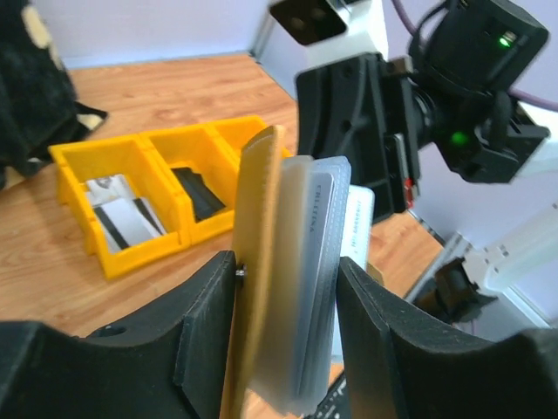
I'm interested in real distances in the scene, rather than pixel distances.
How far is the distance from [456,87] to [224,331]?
24.0cm

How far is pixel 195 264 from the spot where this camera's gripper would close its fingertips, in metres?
0.428

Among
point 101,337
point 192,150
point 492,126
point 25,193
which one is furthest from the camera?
point 192,150

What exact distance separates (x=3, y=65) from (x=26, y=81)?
3.5 cm

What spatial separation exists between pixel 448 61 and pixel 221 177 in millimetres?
430

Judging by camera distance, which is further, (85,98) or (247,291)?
(85,98)

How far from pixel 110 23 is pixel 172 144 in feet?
0.985

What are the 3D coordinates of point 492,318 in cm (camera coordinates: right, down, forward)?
(44.0, 22.4, 75.6)

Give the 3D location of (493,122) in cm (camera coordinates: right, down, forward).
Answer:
(16.1, -6.5, 27.8)

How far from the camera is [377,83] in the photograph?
22.0 cm

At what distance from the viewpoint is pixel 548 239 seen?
1.559ft

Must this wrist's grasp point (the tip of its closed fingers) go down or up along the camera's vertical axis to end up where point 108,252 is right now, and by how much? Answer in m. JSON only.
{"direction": "down", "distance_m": 0.032}

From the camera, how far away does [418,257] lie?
2.543ft

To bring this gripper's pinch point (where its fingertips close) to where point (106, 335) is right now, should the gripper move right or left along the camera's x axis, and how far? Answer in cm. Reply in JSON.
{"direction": "left", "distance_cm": 3.6}

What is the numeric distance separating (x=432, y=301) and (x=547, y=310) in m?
0.390

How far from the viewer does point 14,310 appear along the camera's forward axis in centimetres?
42.4

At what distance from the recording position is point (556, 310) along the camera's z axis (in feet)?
2.617

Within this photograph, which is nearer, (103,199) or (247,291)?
(247,291)

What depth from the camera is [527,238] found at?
0.498 meters

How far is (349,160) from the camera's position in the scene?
8.88 inches

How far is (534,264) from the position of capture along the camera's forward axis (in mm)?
500

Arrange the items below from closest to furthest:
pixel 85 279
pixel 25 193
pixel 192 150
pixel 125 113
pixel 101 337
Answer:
pixel 101 337 → pixel 85 279 → pixel 25 193 → pixel 192 150 → pixel 125 113

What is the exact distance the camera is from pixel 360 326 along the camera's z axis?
0.301ft

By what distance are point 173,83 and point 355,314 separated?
0.796m

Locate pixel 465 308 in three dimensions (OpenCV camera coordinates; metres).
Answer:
(0.286, 0.152, 0.566)

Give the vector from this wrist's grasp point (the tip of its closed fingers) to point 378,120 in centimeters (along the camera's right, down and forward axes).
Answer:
(5.6, -7.3, 7.4)

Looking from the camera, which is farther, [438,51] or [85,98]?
[85,98]
